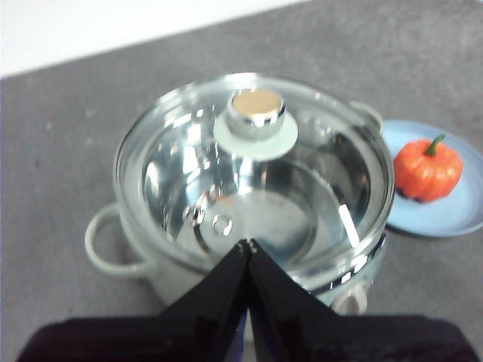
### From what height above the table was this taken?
The camera is at 353 millimeters.

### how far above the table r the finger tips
I'd estimate 235 millimeters.

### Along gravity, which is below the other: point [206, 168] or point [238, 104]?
It's point [206, 168].

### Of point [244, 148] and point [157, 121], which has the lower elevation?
Point [157, 121] is lower.

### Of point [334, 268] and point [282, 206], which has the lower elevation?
It's point [282, 206].

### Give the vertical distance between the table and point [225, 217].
Its height is 57 millimeters.

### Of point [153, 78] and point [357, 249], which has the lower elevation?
Point [153, 78] is lower.

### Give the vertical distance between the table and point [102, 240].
It's 0 millimeters up.

